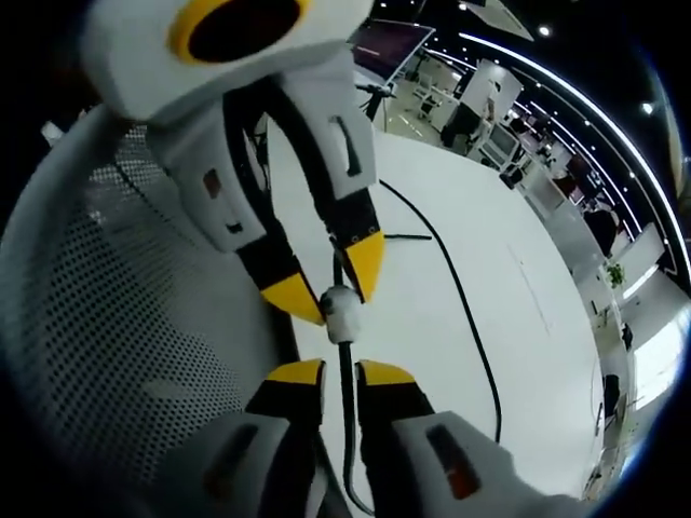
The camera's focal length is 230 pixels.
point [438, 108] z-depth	3562 millimeters
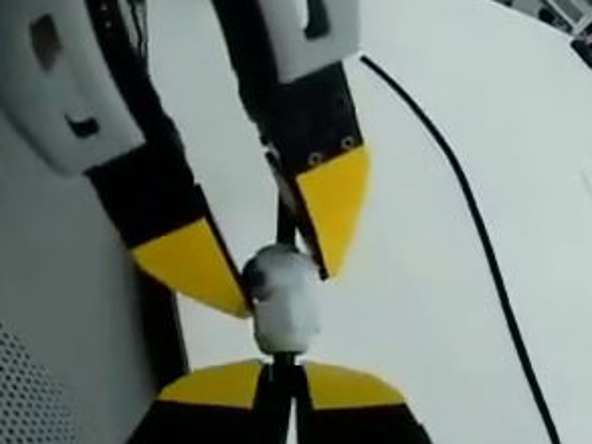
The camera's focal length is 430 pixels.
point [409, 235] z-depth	343 millimeters
